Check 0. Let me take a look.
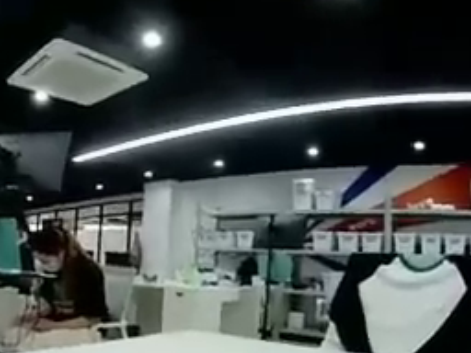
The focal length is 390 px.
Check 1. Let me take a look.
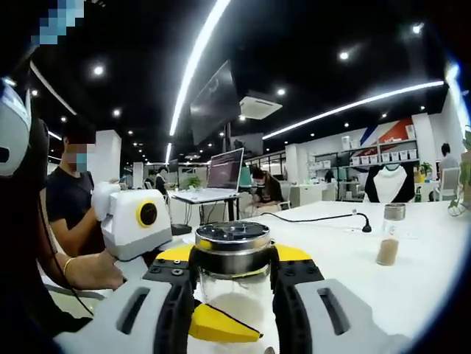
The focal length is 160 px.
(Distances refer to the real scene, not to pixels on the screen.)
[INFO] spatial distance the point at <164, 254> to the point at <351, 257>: 0.37m
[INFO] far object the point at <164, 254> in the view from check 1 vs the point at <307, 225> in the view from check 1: the point at <307, 225> in the view from check 1
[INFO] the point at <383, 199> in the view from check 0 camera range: 5.07m
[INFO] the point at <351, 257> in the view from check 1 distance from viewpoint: 0.24m
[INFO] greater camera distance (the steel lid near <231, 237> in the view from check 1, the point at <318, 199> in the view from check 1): the point at <318, 199> in the view from check 1
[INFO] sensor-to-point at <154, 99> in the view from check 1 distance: 2.89m
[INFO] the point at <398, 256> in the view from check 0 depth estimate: 1.02m
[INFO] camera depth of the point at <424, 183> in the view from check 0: 4.82m
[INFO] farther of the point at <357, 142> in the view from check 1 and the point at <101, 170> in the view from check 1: the point at <357, 142> in the view from check 1
